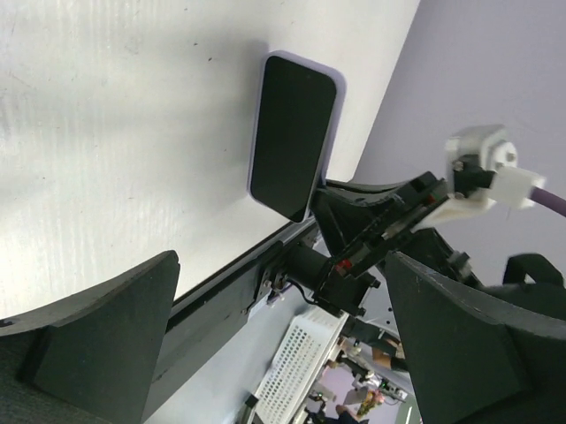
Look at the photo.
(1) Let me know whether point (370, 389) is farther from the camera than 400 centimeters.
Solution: no
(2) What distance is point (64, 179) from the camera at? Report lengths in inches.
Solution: That's 7.1 inches.
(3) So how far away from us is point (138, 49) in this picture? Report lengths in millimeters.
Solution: Somewhere near 182 millimeters.
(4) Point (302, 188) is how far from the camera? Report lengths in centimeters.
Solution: The depth is 32.2 centimeters.
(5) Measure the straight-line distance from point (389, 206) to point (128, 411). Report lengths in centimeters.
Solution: Roughly 20.1 centimeters in a straight line.
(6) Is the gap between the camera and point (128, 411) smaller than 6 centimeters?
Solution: no
